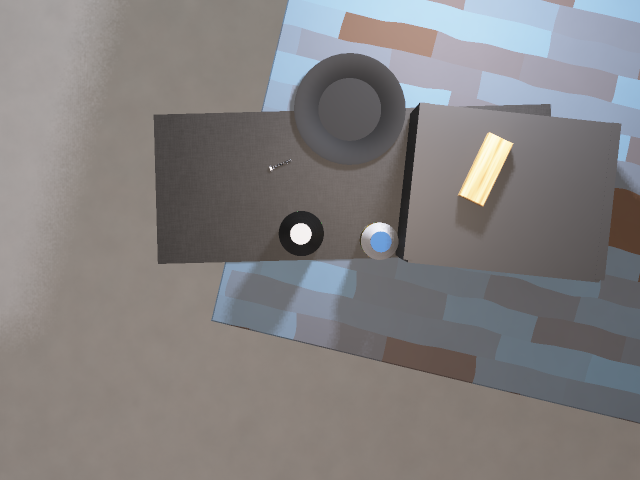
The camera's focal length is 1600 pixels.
Question: Distance of the bottle at 301,233 from the lens (m)? A rough figure will do.
Answer: 2.3

Question: Work out how far the block at 485,169 is from the camera's viewpoint. [m] A rough figure will do.
Answer: 2.2

Question: Depth reading at the point at 486,198 (m)? A rough figure will do.
Answer: 2.2

Question: Could you estimate how far the plate at 349,108 is from the camera (m)? A rough figure will do.
Answer: 2.4

Question: ok so the point at 11,167 and the point at 578,212, which one is further away from the camera in this shot
Answer: point at 11,167

Question: distance from camera to the point at 369,251 (m)? A rough figure will do.
Answer: 2.3

Question: Checking: how far is the point at 397,100 from my camera right now (m)? A rough figure will do.
Answer: 2.4

Question: Measure the straight-line distance from the point at 578,212 to the plate at 349,108. [m] A rough figure will do.
Answer: 0.4

